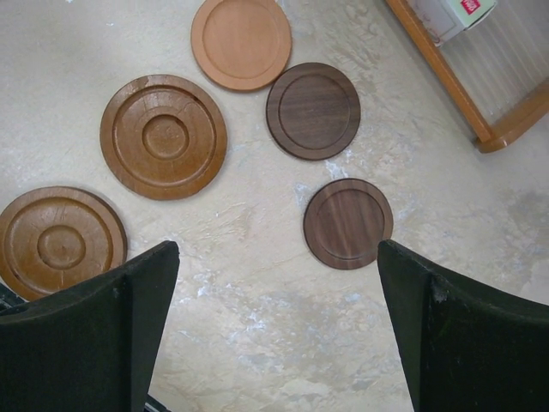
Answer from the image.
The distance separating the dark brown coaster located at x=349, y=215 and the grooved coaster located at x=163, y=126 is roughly 19.1 cm.
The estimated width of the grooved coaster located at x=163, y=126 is 10.9 cm.
